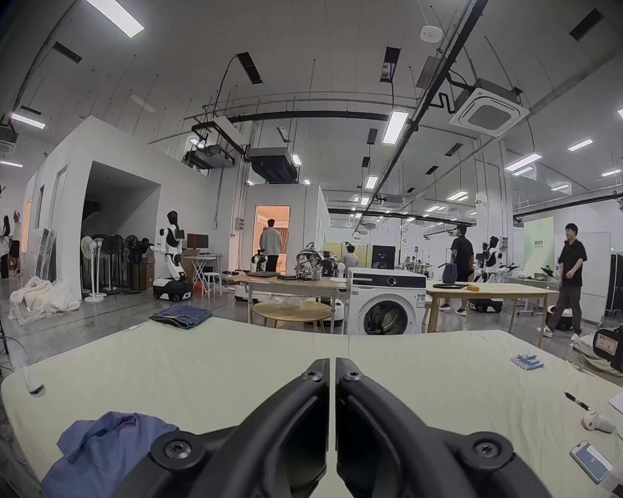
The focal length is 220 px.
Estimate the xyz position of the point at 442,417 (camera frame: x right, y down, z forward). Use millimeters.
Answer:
(335, 439, 385)

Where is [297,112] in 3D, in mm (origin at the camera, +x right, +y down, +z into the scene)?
(-314, -2730, 3862)

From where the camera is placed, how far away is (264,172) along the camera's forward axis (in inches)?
237.22

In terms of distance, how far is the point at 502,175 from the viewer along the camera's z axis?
5070 millimetres

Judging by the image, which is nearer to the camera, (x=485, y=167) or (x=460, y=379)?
(x=460, y=379)

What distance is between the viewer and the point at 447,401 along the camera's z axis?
446mm

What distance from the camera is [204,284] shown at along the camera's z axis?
4444 mm

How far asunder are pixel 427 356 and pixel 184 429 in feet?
2.943

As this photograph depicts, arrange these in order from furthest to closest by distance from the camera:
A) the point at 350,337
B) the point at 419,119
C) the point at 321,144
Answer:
the point at 321,144 → the point at 419,119 → the point at 350,337

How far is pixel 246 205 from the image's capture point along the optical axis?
6.978 metres

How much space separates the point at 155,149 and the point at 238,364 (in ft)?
17.489

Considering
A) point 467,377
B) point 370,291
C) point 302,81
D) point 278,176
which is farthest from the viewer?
point 278,176

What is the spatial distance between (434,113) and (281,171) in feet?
15.895

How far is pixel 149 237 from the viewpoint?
13.934 feet

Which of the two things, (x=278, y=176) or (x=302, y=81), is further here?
(x=278, y=176)

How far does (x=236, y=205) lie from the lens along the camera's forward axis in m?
6.382

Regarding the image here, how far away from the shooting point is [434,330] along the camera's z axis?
153.2 centimetres

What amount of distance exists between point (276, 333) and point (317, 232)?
6.064 meters

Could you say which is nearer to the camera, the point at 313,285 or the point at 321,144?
the point at 313,285

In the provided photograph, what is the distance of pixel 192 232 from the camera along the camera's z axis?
5.482 m

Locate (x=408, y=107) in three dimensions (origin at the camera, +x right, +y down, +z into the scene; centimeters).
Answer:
(190.3, -294.6, 358.0)

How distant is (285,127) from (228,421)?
7.998 meters

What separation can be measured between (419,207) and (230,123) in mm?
7696
